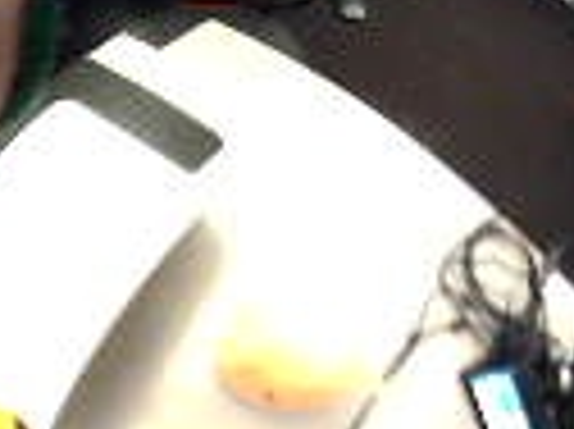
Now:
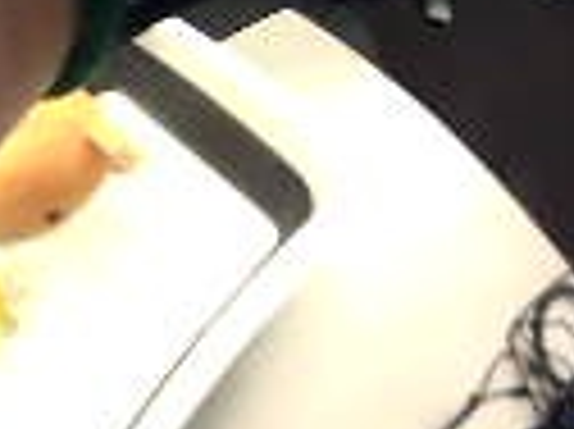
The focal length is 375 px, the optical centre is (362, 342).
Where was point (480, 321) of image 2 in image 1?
[413, 272]
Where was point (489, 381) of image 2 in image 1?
[425, 318]
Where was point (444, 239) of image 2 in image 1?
[360, 197]
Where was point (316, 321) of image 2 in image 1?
[237, 279]
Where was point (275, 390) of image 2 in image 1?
[204, 341]
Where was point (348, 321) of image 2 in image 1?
[268, 276]
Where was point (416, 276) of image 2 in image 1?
[334, 231]
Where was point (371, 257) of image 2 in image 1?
[286, 220]
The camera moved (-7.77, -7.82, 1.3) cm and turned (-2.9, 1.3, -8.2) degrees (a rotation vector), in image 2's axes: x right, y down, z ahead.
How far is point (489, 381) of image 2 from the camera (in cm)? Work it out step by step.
Same point in image 1: (425, 318)
Lens distortion: small
Without the rotation = (425, 318) rotated by (2.9, -1.3, 8.2) degrees = (421, 308)
Parallax in y = 308 - 381 = -73 px
Pixels from centre = 308 - 342 = -34 px
Depth = (focal length * move down - pixels from centre * move ahead) / parallax = (375 * (-7.82) - (-34) * 1.3) / (-73) = (-2932.5 - (-44.2)) / (-73) = -2888.3 / (-73) = 39.6 cm
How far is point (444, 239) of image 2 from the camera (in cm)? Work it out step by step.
Same point in image 1: (360, 197)
Lens distortion: too large to triangulate
Estimated depth ≈ 40.5 cm
